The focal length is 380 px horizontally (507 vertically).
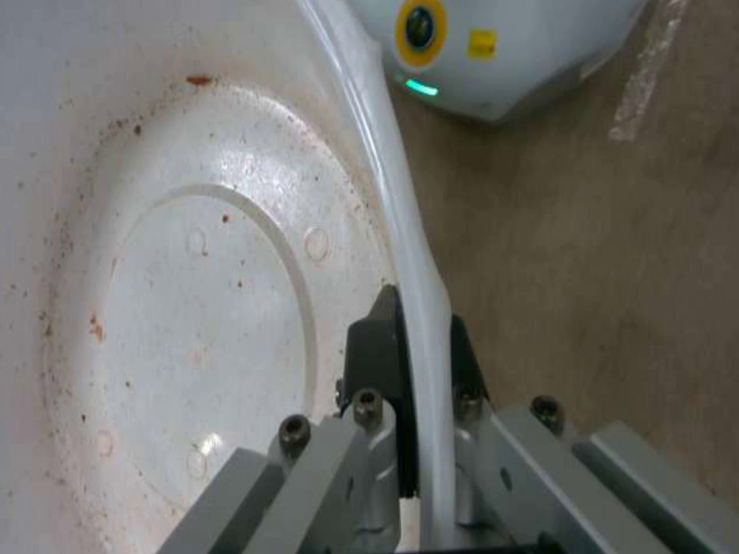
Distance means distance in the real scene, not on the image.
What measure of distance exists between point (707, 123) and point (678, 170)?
67mm

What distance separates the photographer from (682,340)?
696 millimetres

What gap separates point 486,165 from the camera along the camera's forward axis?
0.78m

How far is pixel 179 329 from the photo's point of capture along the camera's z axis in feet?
0.65

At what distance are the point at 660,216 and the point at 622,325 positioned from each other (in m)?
0.16

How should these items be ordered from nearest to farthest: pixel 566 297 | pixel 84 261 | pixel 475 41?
1. pixel 84 261
2. pixel 475 41
3. pixel 566 297

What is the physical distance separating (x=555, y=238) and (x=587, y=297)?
0.346ft

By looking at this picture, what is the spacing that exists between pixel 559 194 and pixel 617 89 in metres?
0.16

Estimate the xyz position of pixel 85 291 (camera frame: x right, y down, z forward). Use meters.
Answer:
(-0.156, 0.006, 0.207)

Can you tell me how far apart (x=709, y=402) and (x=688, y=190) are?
0.29m

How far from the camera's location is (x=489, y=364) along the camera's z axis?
0.83 metres

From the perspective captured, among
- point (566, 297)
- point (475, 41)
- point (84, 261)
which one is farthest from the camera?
point (566, 297)

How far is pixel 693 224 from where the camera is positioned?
0.67m

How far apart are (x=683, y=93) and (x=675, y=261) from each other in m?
0.22

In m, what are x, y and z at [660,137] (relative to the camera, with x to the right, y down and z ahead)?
(0.513, -0.185, 0.669)

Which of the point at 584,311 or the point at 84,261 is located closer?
the point at 84,261

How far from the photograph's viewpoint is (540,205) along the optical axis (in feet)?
2.47

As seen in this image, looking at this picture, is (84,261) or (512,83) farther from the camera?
(512,83)

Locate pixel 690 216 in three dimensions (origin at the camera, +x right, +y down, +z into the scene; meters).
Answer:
(0.565, -0.080, 0.668)

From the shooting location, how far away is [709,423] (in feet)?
2.30

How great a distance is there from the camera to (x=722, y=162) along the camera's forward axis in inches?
25.35

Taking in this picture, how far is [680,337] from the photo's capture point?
2.284ft
